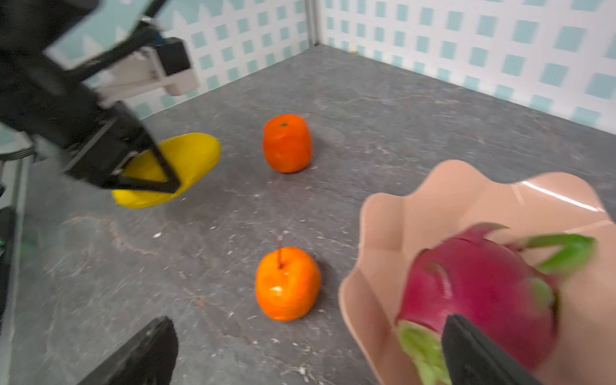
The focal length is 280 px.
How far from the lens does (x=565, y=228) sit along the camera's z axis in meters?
0.249

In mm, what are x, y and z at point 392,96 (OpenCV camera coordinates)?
(160, -172, 522)

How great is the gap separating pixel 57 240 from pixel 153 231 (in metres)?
0.132

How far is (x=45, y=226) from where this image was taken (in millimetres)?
400

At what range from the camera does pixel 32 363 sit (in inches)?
10.69

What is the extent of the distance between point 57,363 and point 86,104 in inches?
8.80

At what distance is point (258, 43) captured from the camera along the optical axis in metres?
0.743

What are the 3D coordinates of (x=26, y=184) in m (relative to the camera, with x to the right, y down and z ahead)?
(-0.476, -0.014, 0.477)

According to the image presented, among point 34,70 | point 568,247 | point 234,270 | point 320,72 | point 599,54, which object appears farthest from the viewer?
point 320,72

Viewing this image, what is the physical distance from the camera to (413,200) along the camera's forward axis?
0.282 metres

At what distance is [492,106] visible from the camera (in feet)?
1.500

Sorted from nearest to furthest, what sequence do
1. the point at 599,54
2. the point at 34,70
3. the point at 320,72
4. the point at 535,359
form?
the point at 535,359 → the point at 34,70 → the point at 599,54 → the point at 320,72

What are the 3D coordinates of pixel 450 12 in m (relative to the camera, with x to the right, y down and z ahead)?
(0.270, -0.318, 0.509)

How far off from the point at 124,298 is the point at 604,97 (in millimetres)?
677

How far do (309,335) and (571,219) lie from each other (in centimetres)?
25.1

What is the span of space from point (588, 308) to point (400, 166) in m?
0.225

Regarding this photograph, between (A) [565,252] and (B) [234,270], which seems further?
(B) [234,270]

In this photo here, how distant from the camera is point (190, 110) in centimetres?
59.6

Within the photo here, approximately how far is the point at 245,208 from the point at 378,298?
20.9 centimetres

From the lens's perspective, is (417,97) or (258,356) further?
(417,97)

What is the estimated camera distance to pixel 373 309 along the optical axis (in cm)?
21.9

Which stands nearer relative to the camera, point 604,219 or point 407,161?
point 604,219

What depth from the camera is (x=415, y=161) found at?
39.3 cm
